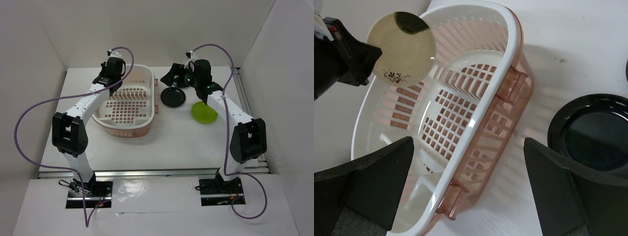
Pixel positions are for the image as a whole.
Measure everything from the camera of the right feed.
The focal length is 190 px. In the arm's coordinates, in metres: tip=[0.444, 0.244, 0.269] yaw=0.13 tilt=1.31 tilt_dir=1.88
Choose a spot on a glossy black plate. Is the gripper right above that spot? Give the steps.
Glossy black plate: at (593, 142)
Going straight down, the gripper lands at: (549, 171)
Offset right in the image ≈ 0.077 m
Offset up in the image ≈ 0.040 m
Image right, in the arm's axes = (cos(yaw), sin(yaw)) = (cos(0.13), sin(0.13)) = (0.992, 0.130)
Image up, in the arm's axes = (-sin(yaw), cos(yaw)) = (-0.130, 0.992)
Move = offset right × image right + offset up × image up = 0.077 × (0.992, 0.130) + 0.040 × (-0.130, 0.992) = (0.071, 0.050) m
New position = tip + move = (0.444, 0.244) + (0.071, 0.050) = (0.515, 0.294) m
Distance to move = √(0.071² + 0.050²) = 0.087 m
Lined up (within 0.02 m)? 0.087 ≥ 0.02, so no
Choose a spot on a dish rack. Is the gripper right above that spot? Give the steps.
Dish rack: at (510, 29)
Going straight down, the gripper lands at: (549, 171)
Offset right in the image ≈ 0.014 m, after correcting for the viewing angle (in raw pixels, the point is left of the landing spot)
Offset up in the image ≈ 0.170 m
Image right, in the arm's axes = (cos(yaw), sin(yaw)) = (cos(0.13), sin(0.13)) = (0.992, 0.130)
Image up, in the arm's axes = (-sin(yaw), cos(yaw)) = (-0.130, 0.992)
Move = offset right × image right + offset up × image up = 0.014 × (0.992, 0.130) + 0.170 × (-0.130, 0.992) = (-0.008, 0.170) m
New position = tip + move = (0.444, 0.244) + (-0.008, 0.170) = (0.436, 0.414) m
Distance to move = √((-0.008)² + 0.170²) = 0.170 m
Lined up (within 0.02 m)? 0.170 ≥ 0.02, so no
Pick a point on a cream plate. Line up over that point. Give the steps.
Cream plate: at (401, 48)
Going straight down, the gripper lands at: (549, 171)
Offset right in the image ≈ -0.217 m
Offset up in the image ≈ 0.239 m
Image right, in the arm's axes = (cos(yaw), sin(yaw)) = (cos(0.13), sin(0.13)) = (0.992, 0.130)
Image up, in the arm's axes = (-sin(yaw), cos(yaw)) = (-0.130, 0.992)
Move = offset right × image right + offset up × image up = -0.217 × (0.992, 0.130) + 0.239 × (-0.130, 0.992) = (-0.246, 0.209) m
New position = tip + move = (0.444, 0.244) + (-0.246, 0.209) = (0.198, 0.453) m
Distance to move = √((-0.246)² + 0.209²) = 0.323 m
Lined up to begin with (within 0.02 m)? 0.323 ≥ 0.02, so no
